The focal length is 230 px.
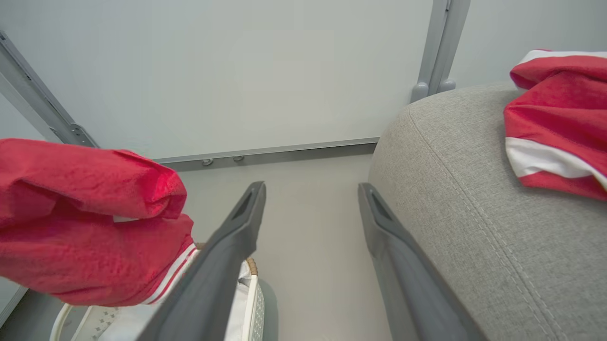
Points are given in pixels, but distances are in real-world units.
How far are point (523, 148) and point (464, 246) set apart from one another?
0.321 ft

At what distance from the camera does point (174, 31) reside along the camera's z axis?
1.612 feet

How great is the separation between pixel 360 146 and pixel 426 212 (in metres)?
0.569

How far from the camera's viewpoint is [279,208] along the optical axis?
2.101ft

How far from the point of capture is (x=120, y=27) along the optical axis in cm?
48.2

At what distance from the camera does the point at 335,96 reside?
0.604m

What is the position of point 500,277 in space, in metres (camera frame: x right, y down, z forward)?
(0.149, 0.082, 0.170)

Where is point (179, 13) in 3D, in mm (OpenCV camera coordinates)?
(-257, -325, 469)

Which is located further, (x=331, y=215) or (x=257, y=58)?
(x=331, y=215)

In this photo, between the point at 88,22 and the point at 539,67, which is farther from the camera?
the point at 88,22

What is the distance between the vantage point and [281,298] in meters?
0.471

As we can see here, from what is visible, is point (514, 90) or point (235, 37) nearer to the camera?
point (514, 90)

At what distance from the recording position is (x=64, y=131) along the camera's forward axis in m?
0.623

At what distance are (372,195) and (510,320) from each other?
0.162m

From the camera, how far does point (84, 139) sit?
665 mm

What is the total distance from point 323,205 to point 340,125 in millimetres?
231

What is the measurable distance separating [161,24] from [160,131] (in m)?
0.295

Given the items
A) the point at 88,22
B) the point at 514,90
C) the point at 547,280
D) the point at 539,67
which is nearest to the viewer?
the point at 547,280

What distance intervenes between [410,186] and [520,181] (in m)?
0.105

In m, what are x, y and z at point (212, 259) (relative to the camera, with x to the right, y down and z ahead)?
(-0.027, 0.028, 0.070)

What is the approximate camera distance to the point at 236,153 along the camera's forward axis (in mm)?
729

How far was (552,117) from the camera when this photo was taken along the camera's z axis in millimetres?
183

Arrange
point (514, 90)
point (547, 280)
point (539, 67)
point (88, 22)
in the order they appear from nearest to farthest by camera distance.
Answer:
point (547, 280), point (539, 67), point (514, 90), point (88, 22)
